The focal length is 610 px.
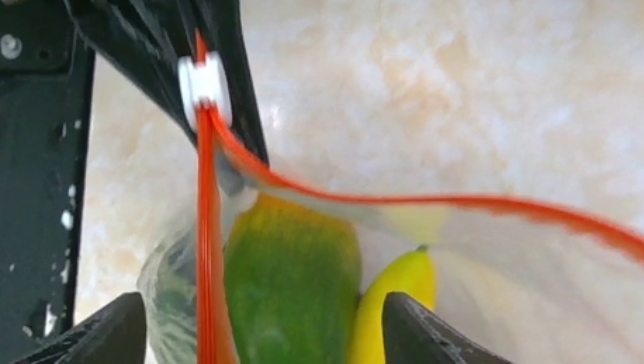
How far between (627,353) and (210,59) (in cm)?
34.4

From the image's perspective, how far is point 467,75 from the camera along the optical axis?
16.73 inches

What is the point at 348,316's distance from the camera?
0.248m

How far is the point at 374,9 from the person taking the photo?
1.422 ft

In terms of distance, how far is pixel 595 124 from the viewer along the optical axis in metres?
0.424

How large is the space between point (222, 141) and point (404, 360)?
0.067 metres

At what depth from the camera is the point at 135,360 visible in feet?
0.429

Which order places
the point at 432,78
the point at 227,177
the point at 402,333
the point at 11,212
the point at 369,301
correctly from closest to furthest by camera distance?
1. the point at 402,333
2. the point at 227,177
3. the point at 369,301
4. the point at 11,212
5. the point at 432,78

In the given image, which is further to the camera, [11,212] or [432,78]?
[432,78]

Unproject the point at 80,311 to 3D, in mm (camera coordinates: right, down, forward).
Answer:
(-144, 77, 349)

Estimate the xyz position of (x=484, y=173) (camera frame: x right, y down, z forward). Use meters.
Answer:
(0.105, -0.005, 0.404)

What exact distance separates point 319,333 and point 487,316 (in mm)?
179

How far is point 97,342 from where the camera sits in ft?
0.342

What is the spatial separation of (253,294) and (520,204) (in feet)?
0.749

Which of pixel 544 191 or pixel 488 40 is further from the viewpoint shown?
pixel 488 40

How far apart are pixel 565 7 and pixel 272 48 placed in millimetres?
212

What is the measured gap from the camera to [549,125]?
0.420 meters

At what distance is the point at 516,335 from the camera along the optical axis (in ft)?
1.225

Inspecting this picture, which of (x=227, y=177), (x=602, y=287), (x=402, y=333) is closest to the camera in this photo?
(x=402, y=333)

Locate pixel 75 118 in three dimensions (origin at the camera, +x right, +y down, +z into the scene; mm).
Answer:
(-159, -41, 384)

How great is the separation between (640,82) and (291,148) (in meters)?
0.247

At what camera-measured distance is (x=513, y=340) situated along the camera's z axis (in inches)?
14.66

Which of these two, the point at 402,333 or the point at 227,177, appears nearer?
the point at 402,333
